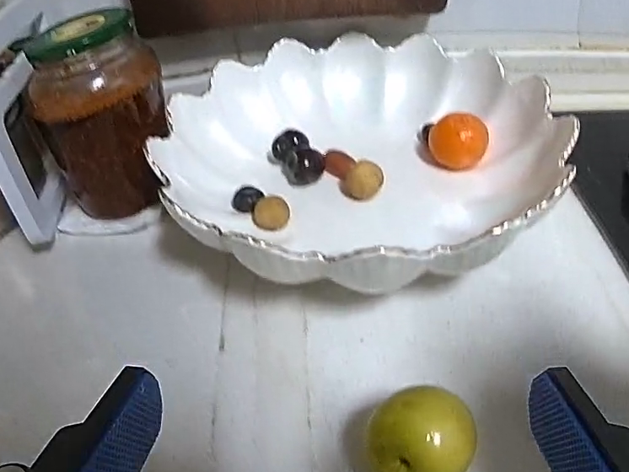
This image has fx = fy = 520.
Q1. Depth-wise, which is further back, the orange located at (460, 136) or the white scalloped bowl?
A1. Of the orange located at (460, 136) and the white scalloped bowl, the more remote from the camera is the white scalloped bowl.

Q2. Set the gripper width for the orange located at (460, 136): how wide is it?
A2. The orange located at (460, 136) is roughly 0.045 m across.

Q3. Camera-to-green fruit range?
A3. The green fruit lies at roughly 0.194 m from the camera.

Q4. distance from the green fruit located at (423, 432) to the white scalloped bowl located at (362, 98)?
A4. The distance from the green fruit located at (423, 432) to the white scalloped bowl located at (362, 98) is 0.321 m.

